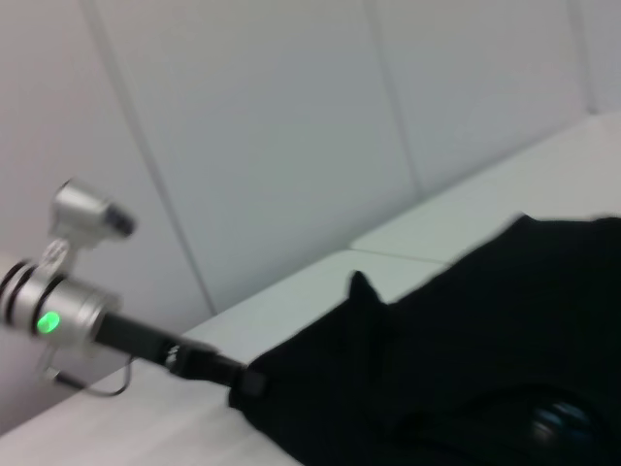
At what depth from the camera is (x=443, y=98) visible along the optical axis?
956 mm

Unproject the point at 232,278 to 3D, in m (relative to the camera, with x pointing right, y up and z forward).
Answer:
(-0.123, -0.064, 0.865)

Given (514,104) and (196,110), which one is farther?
(514,104)

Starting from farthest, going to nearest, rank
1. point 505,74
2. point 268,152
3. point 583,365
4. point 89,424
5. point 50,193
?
point 505,74 → point 268,152 → point 50,193 → point 89,424 → point 583,365

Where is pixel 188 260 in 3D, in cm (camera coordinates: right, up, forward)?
(-18.1, -3.6, 83.5)

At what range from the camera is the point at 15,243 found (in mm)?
741

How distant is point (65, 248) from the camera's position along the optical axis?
1.690ft

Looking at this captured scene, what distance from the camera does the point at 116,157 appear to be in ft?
2.546

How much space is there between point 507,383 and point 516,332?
7.3 centimetres

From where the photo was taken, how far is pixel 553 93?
103.9 centimetres

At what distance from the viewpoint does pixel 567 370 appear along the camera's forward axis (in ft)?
1.369

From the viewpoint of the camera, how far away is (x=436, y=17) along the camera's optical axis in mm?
925

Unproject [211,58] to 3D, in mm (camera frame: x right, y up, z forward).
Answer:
(-143, 239, 802)

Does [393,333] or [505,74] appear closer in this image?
[393,333]

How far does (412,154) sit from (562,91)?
0.317 m

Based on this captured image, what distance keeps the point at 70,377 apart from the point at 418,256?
0.479 m

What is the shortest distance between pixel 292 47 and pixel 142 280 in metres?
0.391

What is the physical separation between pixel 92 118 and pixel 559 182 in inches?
24.99

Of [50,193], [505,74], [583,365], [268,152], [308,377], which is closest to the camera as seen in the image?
[583,365]

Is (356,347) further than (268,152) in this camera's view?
No

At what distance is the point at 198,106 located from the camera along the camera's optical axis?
806mm

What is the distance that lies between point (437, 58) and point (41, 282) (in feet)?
2.279

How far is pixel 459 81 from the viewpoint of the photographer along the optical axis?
0.962 m
